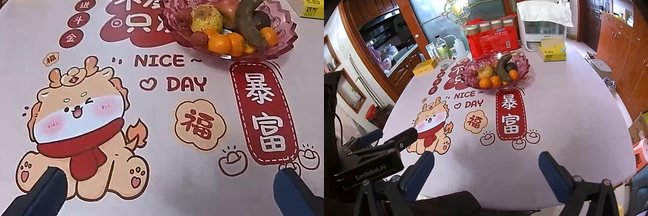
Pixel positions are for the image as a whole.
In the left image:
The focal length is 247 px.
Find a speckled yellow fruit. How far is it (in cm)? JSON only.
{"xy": [206, 18], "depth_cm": 44.7}
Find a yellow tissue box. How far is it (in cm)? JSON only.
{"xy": [315, 1], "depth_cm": 53.8}
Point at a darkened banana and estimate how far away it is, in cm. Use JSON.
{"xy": [247, 18], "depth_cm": 42.0}
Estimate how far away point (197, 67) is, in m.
0.451
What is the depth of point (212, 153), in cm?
35.1
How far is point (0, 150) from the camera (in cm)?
33.9
